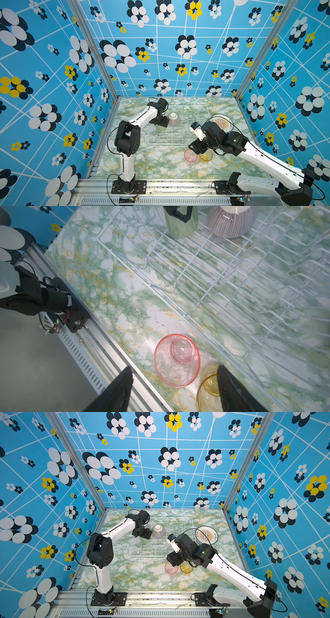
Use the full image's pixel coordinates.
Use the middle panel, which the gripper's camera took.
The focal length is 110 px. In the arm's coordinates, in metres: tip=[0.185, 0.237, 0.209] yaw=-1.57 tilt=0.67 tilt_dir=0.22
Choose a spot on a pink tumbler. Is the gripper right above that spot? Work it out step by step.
Pink tumbler: pixel (178, 357)
Going straight down, the gripper lands at: (186, 343)
Error right in the picture ≈ -0.022 m
Error up in the picture ≈ -0.034 m
Picture right, in the arm's axes = (cos(yaw), sin(yaw)) = (cos(-1.57), sin(-1.57)) = (0.001, -1.000)
Picture up, in the arm's axes = (-sin(yaw), cos(yaw)) = (1.000, 0.001)
Move = error right * picture right + error up * picture up = -0.022 * (0.001, -1.000) + (-0.034) * (1.000, 0.001) = (-0.034, 0.022) m
Target = tip + move = (0.185, 0.237) + (-0.034, 0.022) = (0.151, 0.259) m
Distance to move = sqrt((-0.034)^2 + 0.022^2) = 0.040 m
Lined up (within 0.02 m)? 0.040 >= 0.02, so no
